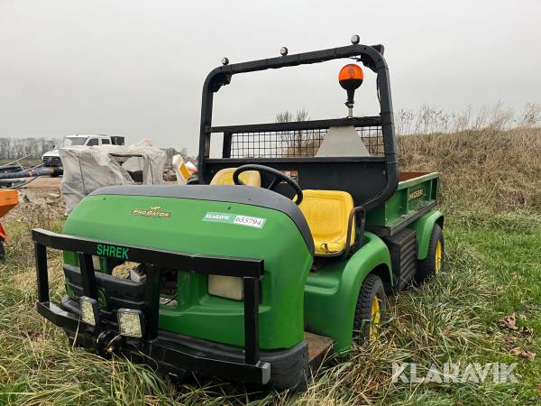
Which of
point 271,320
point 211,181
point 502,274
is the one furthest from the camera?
point 502,274

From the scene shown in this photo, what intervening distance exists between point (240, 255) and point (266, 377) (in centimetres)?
48

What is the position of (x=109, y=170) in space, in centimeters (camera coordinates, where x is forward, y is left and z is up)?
(988, 377, 75)

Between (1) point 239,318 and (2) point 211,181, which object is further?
(2) point 211,181

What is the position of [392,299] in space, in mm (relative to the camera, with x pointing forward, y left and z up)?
(3115, -901, -708)

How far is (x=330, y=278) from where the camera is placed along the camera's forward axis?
7.71 ft

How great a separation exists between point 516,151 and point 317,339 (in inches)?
371

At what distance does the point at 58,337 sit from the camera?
99.0 inches

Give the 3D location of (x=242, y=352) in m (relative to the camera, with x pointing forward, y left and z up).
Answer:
(1.73, 0.12, -0.61)

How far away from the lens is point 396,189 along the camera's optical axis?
9.29 ft

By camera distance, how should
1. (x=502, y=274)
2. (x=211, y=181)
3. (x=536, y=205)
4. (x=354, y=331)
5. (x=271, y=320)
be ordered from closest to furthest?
(x=271, y=320), (x=354, y=331), (x=211, y=181), (x=502, y=274), (x=536, y=205)

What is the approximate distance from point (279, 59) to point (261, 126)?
0.57 metres

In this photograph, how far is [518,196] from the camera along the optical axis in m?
8.80

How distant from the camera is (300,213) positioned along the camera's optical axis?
1885mm

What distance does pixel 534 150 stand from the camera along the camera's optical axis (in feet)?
31.8

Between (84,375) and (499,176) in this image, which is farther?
(499,176)

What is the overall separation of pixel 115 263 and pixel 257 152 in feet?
5.79

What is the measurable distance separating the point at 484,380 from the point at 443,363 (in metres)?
0.23

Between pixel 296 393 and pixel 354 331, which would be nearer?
pixel 296 393

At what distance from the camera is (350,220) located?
2.46m

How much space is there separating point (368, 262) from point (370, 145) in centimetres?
103

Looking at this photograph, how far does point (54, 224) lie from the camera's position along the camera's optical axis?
655cm

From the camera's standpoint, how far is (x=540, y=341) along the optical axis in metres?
2.93
